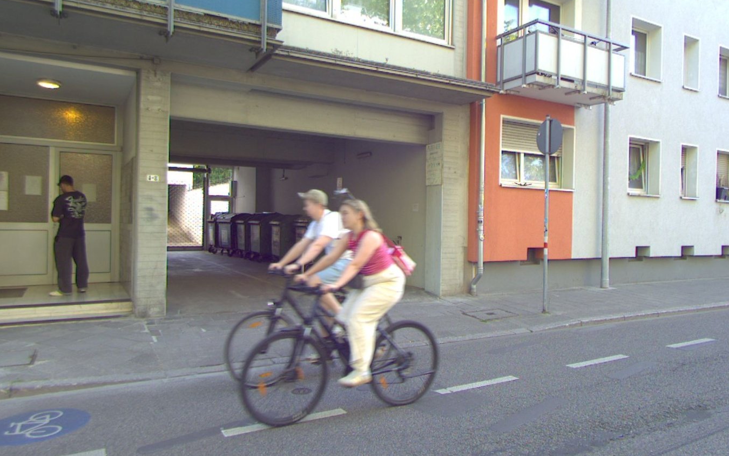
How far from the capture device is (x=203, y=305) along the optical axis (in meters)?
8.19

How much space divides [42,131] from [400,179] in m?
6.65

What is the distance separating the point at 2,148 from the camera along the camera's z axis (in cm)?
884

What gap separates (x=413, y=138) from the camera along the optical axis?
10356 mm

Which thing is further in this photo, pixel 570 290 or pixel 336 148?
pixel 336 148

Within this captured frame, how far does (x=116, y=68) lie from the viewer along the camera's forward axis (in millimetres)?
7599

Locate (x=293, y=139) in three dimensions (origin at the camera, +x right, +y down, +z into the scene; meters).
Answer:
(-1.86, -2.25, 14.04)

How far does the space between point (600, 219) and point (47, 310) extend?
1052cm

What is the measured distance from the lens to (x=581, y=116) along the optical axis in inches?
456

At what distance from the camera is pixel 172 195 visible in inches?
1345

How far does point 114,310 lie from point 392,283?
5.02 meters

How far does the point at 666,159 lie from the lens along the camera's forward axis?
13.2 m

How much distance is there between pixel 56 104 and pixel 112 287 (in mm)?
3165

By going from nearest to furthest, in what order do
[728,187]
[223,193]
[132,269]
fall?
[132,269]
[728,187]
[223,193]

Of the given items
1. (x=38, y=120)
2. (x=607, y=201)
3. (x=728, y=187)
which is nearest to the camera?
(x=38, y=120)

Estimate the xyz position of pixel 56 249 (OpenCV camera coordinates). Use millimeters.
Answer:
(-4548, 298, 8037)

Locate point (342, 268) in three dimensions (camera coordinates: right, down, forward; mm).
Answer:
(-190, 334, 4586)

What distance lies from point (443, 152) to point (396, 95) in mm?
1359

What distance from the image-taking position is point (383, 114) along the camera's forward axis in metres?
10.00

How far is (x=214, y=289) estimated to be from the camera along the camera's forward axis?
31.4 ft

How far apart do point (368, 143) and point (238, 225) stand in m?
6.56

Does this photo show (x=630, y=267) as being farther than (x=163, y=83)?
Yes

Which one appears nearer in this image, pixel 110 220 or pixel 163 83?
pixel 163 83
